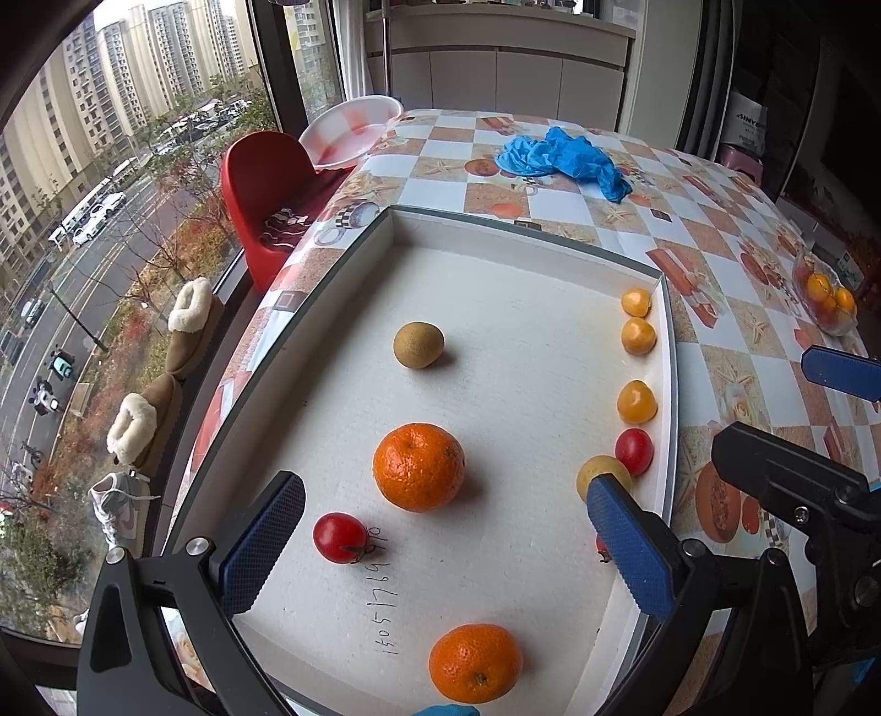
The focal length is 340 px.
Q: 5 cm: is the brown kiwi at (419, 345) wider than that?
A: no
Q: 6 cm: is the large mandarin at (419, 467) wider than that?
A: no
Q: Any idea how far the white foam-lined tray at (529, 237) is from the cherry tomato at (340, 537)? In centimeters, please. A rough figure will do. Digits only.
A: 21
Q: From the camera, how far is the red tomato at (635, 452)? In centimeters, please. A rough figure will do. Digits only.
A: 15
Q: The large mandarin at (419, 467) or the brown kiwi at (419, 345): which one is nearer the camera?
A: large mandarin
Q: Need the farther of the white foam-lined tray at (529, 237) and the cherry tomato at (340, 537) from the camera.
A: white foam-lined tray
